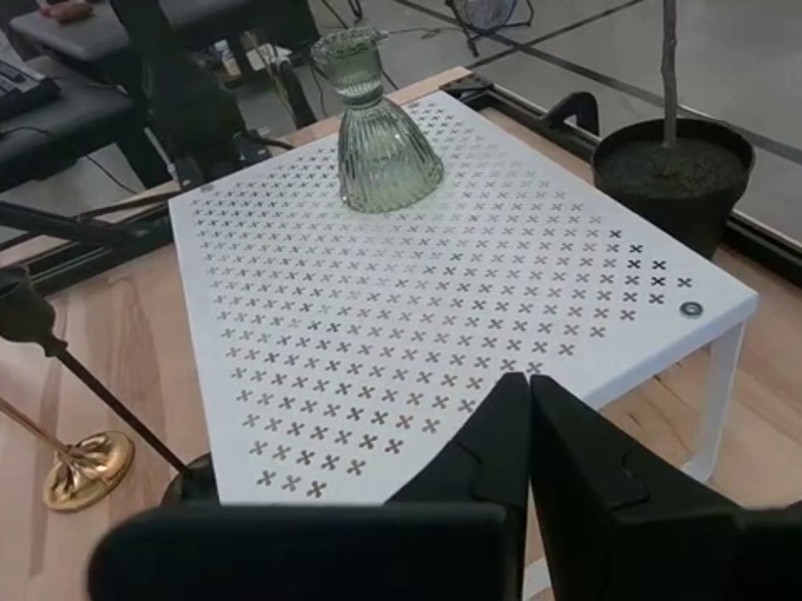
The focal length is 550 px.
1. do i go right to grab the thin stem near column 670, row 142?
Yes.
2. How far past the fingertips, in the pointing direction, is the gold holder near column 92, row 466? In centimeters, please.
24.7 cm.
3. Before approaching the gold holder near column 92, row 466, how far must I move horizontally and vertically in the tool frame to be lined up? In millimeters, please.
310 mm left; 207 mm down.
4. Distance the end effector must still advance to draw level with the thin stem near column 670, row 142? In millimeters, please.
362 mm.
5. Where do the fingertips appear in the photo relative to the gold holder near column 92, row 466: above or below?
Above.
